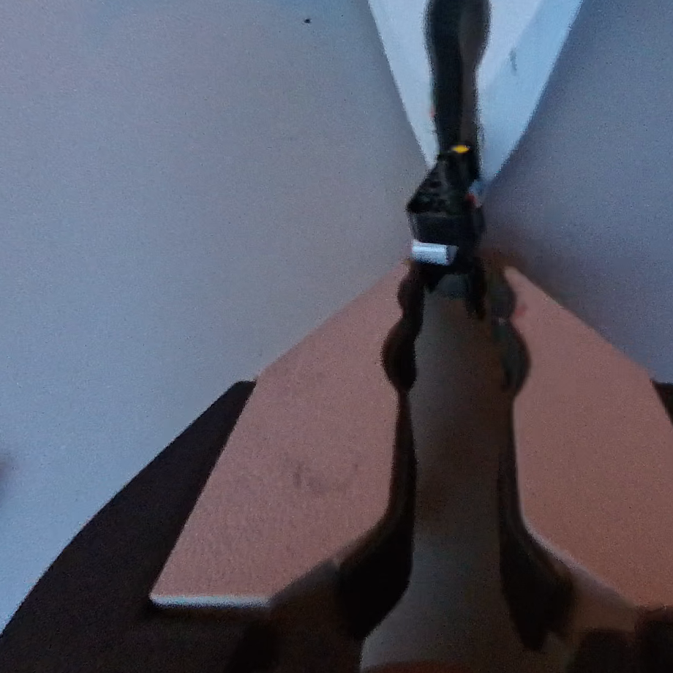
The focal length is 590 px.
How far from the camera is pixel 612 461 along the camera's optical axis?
7.5 centimetres

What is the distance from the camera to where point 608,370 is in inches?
3.57

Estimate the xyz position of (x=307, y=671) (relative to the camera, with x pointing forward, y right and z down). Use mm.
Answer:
(60, -2, 33)

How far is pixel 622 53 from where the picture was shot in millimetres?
174

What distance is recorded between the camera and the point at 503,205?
0.16m

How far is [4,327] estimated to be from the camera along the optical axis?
14.5 centimetres

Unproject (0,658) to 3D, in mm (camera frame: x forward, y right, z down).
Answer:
(68, -32, 32)

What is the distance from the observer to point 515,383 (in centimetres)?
10.1

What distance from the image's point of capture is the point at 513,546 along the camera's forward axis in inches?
2.80

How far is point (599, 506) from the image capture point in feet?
0.23

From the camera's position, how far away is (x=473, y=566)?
0.14 m
